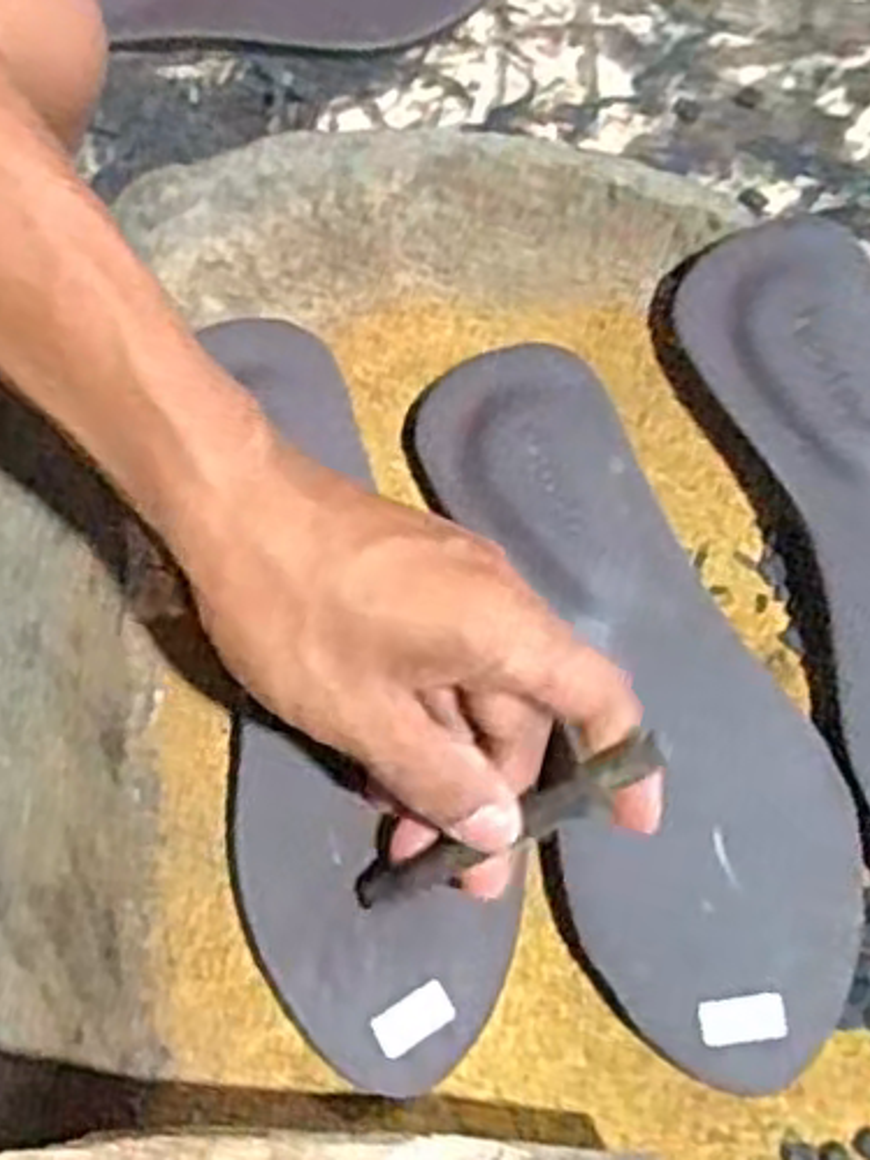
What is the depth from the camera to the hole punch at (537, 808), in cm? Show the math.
Opposite edges: (358, 902), (659, 748)
Actual span across the view: about 9.8 cm
Apparent span = sqrt((659 - 358)^2 + (902 - 748)^2) = 338 px
Focal length: about 1300 px
Distance from the camera = focal length * actual span / apparent span = 1300 * 9.8 / 338 = 37.7 cm
